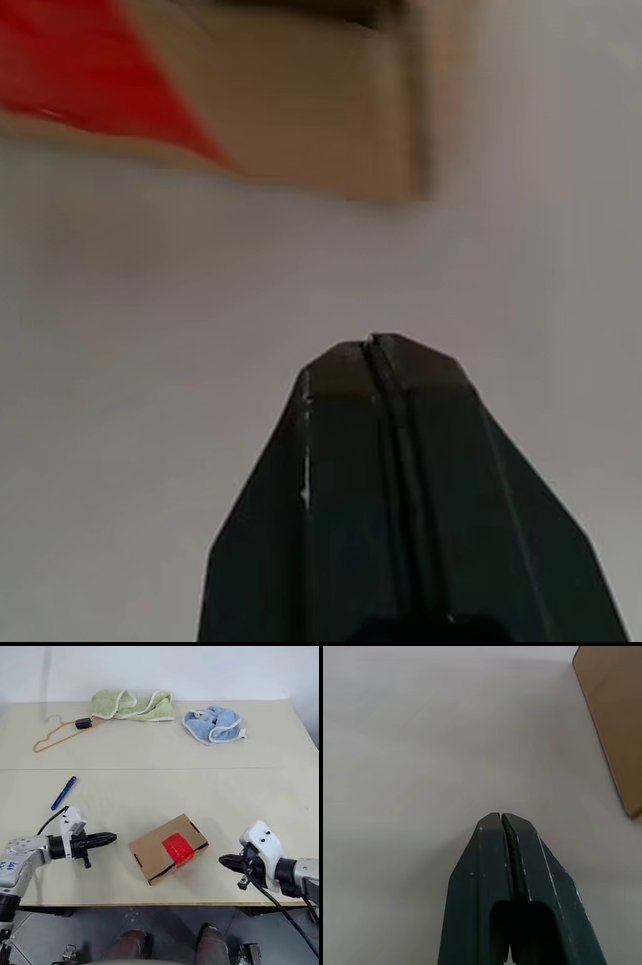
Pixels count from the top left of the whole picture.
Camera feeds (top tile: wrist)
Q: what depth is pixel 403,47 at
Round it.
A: I'd say 11 cm.
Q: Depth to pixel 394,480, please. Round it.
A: The depth is 7 cm.
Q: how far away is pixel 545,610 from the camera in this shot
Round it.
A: Its depth is about 6 cm.
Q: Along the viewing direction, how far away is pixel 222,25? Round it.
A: Estimated at 12 cm.
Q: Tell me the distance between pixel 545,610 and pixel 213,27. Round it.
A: About 9 cm, straight-line.
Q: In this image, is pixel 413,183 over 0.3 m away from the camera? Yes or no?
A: no
